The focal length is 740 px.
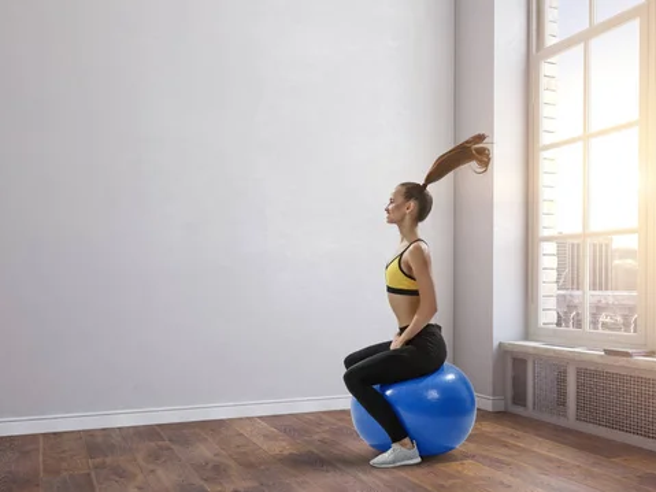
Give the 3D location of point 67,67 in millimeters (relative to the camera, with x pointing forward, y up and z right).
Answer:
(3932, 960, -1403)

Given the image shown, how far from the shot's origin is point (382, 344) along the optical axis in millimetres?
3450

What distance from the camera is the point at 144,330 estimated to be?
407cm

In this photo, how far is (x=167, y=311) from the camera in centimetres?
413

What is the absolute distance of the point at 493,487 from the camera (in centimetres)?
285

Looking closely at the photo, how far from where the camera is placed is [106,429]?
3.92 metres

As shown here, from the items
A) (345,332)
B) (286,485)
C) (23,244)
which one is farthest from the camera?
(345,332)

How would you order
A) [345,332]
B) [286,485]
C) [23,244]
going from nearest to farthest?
[286,485]
[23,244]
[345,332]

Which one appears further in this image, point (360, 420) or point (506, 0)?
point (506, 0)

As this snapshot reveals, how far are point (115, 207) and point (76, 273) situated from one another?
1.37 feet

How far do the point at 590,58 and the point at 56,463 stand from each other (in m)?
3.48

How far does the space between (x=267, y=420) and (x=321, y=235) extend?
1.16 metres

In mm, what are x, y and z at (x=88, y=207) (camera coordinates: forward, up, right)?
(3960, 208, -1300)

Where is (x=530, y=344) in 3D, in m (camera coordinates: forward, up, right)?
(4.29, -0.57, 1.17)

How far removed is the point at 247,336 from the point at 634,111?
2.44 metres

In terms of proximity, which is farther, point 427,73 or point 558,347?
point 427,73

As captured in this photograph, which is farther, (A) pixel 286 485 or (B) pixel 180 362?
(B) pixel 180 362

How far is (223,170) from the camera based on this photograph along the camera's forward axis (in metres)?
4.30

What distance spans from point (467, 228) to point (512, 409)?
3.80 feet

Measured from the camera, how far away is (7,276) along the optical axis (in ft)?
12.4

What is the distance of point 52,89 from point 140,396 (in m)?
1.73

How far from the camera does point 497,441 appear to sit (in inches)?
144

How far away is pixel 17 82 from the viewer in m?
3.82
